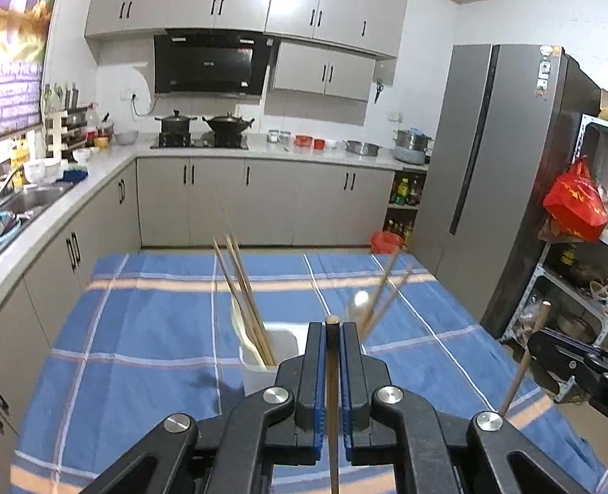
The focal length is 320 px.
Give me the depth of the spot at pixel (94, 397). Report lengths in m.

0.34 metres

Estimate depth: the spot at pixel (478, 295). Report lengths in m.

1.63 metres

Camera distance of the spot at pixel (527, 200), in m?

1.29 metres

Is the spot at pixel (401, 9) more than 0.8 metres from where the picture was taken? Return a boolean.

True

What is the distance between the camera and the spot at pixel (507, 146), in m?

1.39 metres

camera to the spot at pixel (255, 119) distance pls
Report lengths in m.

2.55 metres

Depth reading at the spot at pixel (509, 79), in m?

1.29 metres

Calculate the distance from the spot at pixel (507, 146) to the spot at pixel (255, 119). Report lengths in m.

1.98 metres

